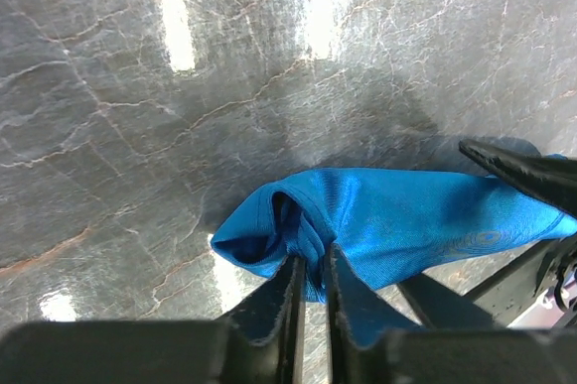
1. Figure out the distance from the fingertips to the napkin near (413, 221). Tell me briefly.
roughly 4.6 cm
